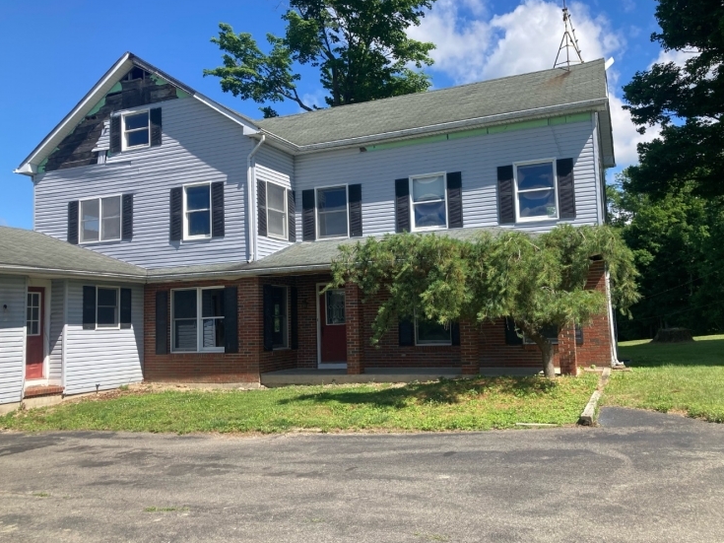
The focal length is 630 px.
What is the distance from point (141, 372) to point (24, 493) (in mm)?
9882

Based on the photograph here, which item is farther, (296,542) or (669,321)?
(669,321)

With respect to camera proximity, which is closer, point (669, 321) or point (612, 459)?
point (612, 459)

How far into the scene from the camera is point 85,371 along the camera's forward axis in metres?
15.1

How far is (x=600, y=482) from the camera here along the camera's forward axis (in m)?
6.20

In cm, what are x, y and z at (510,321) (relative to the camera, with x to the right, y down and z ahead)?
(351, 118, 1473)

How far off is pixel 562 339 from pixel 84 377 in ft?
36.4

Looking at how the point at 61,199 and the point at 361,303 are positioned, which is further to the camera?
the point at 61,199

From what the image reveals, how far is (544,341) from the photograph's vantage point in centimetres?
1222

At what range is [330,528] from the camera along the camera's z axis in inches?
209

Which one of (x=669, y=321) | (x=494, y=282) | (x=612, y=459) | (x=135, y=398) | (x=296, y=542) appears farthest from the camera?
(x=669, y=321)

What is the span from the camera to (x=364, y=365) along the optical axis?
52.0 feet

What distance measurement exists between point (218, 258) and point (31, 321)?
14.9 ft

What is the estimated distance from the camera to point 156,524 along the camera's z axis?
5.69m

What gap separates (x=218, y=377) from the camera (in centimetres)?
1605

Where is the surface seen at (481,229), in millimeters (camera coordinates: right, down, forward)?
(2950, -1048, 15452)

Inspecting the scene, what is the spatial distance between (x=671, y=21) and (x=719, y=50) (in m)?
1.66

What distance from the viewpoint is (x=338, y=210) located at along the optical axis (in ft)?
57.1

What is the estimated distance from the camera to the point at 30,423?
479 inches

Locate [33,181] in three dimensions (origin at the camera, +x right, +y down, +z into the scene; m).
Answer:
(-9.74, -2.66, 18.79)

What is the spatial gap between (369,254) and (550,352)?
4.19 m

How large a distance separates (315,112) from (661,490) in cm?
1796

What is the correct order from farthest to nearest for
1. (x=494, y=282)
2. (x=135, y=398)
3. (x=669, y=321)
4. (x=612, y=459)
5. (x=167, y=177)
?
(x=669, y=321)
(x=167, y=177)
(x=135, y=398)
(x=494, y=282)
(x=612, y=459)
